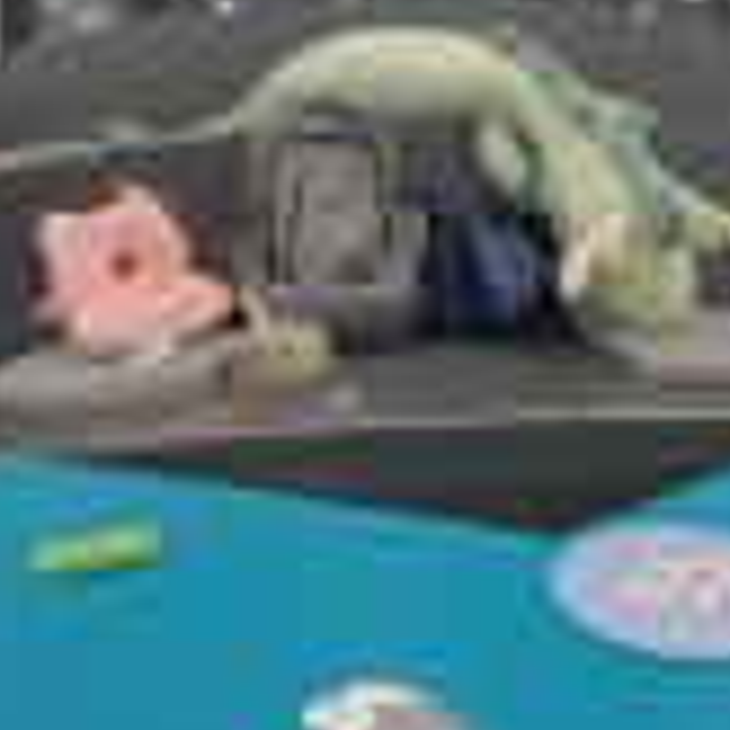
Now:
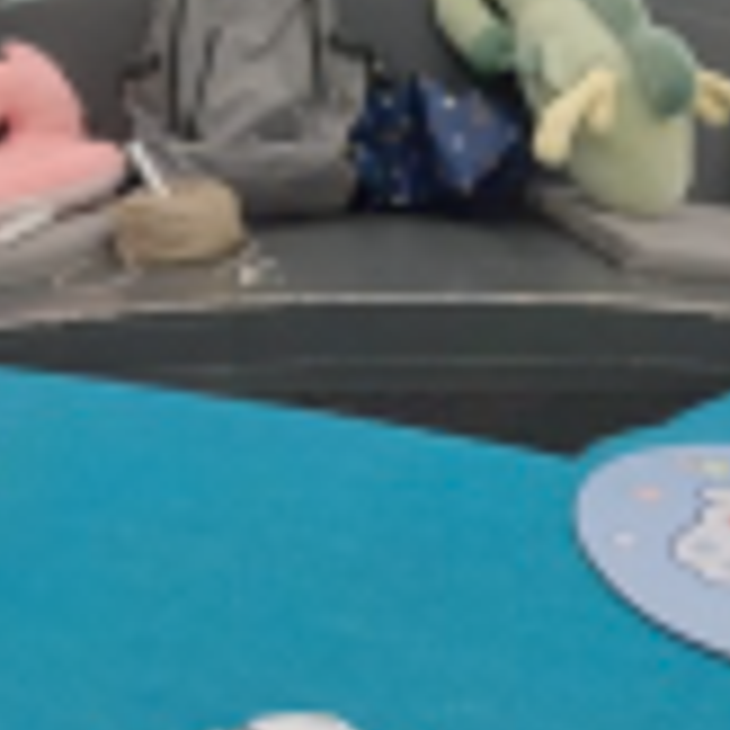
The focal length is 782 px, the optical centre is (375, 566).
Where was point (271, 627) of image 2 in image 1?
[373, 636]
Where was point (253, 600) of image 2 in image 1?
[363, 624]
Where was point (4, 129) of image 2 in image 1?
[125, 264]
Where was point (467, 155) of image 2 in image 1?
[509, 289]
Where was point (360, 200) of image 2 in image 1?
[424, 327]
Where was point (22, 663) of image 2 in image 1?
[235, 655]
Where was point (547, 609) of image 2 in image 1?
[526, 626]
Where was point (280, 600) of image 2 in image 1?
[377, 623]
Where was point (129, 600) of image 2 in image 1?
[292, 624]
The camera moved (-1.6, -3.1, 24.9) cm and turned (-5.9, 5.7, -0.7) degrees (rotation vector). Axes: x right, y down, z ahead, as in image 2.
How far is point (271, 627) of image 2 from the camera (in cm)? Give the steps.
Match in image 1: (373, 636)
Lens distortion: small
Corrected for the turn = (373, 636) rotated by (5.9, -5.7, 0.7) degrees = (295, 555)
Disparity in y = 555 − 627 = -72 px
Pixels from centre = 555 − 566 = -11 px
Depth = (focal length × move down − pixels from centre × move ahead) ÷ disparity = (782 × (-3.1) − (-11) × 24.9) ÷ (-72) = (-2424.2 − (-273.9)) ÷ (-72) = -2150.3 ÷ (-72) = 29.9 cm
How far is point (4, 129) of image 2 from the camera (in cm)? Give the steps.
Match in image 1: (125, 264)
Lens distortion: too large to triangulate
Depth ≈ 93.5 cm
